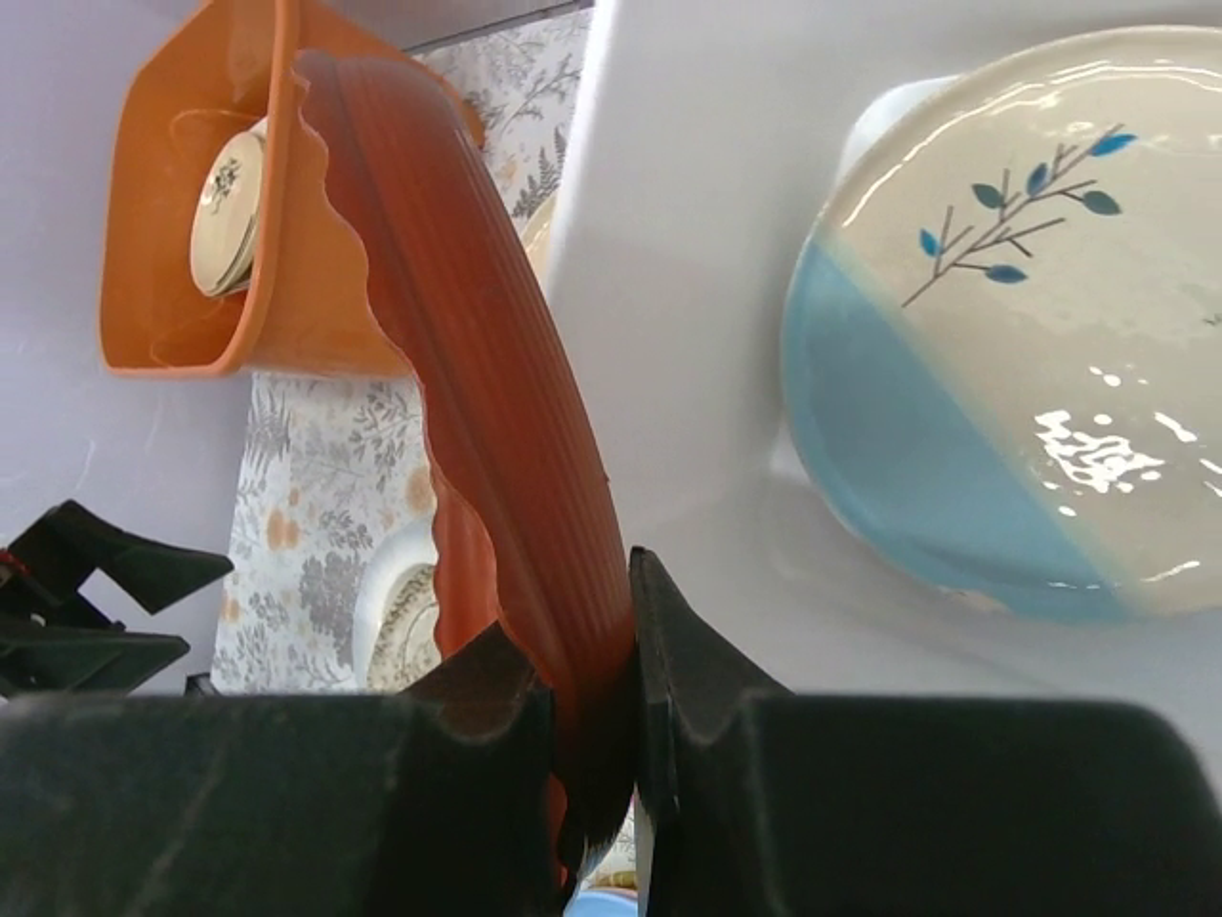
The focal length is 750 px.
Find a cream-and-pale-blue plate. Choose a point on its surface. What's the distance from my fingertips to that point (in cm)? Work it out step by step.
Where the fingertips would meet: at (604, 563), depth ≈ 14.9 cm
Cream-and-pale-blue plate: at (1003, 335), depth ≈ 27.8 cm
Forward = object depth − fingertip depth = 27.8 − 14.9 = 12.9 cm
Right of the fingertips ≈ 14.8 cm
Down from the fingertips ≈ -6.8 cm
Distance = √(forward² + right² + down²) = √(12.9² + 14.8² + (-6.8)²) = 20.8 cm
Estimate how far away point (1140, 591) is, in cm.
24.8
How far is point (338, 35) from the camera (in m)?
0.482
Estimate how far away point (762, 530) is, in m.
0.364
